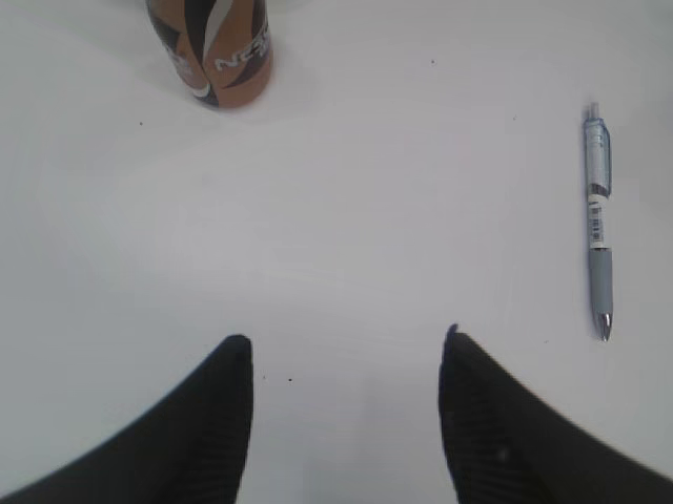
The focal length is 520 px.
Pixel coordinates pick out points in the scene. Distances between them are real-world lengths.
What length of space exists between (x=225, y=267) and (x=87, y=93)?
13.7 cm

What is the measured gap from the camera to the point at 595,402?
1.031 ft

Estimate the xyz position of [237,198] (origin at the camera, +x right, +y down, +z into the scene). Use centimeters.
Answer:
(-6.1, -2.2, 31.7)

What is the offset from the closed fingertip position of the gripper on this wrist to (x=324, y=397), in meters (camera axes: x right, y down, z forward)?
(-0.009, 0.063, 0.182)

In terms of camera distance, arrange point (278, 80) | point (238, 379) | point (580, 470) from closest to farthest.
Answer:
point (580, 470), point (238, 379), point (278, 80)

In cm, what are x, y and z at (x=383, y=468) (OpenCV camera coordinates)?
(2.7, 13.4, 29.9)

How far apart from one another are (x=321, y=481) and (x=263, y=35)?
0.246 m

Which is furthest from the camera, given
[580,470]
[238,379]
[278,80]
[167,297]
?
[278,80]

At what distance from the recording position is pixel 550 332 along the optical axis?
0.319 metres

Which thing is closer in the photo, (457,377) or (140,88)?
(457,377)

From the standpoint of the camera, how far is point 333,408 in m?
0.302

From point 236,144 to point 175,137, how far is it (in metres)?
0.037

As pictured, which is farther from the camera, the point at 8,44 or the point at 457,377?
the point at 8,44

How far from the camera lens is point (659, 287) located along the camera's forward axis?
327 millimetres

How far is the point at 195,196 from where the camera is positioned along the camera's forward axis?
31.5 cm

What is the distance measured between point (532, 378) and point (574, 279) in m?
0.067

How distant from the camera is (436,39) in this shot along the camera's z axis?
1.120 ft

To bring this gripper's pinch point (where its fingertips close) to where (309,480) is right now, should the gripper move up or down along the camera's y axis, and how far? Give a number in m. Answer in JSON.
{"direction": "down", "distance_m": 0.107}

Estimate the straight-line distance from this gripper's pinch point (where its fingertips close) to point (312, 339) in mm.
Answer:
190

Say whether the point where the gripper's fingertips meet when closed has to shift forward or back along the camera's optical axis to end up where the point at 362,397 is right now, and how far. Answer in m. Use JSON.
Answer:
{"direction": "forward", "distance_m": 0.184}

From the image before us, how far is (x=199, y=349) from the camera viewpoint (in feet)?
0.990

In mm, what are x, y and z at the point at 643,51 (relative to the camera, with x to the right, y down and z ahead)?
(205, -123, 350)

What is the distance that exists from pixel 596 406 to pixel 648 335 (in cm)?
5.5

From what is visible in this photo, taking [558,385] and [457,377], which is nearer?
[457,377]

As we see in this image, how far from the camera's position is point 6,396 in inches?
11.44

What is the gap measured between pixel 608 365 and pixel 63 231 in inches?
13.22

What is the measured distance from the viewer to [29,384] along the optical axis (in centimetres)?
29.2
